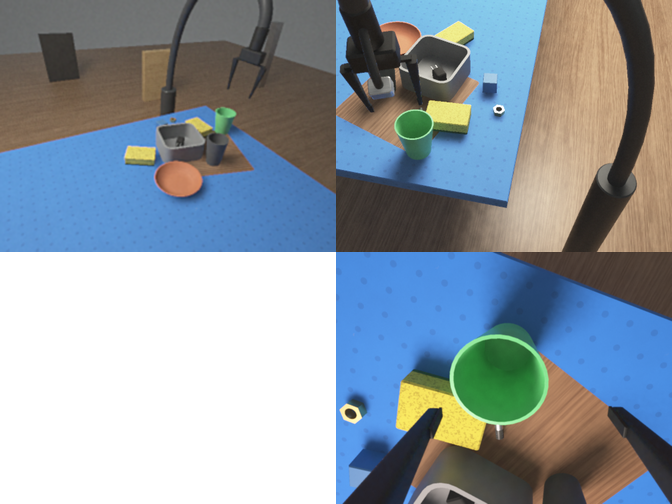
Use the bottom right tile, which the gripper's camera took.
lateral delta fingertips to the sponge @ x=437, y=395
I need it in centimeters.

left 8.5 cm

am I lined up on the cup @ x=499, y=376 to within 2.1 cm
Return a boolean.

false

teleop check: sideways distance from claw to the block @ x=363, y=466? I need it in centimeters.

left 19.6 cm

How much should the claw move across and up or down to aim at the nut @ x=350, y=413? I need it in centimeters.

left 21.3 cm and down 10.8 cm

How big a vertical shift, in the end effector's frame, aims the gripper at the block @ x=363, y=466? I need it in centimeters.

down 17.2 cm

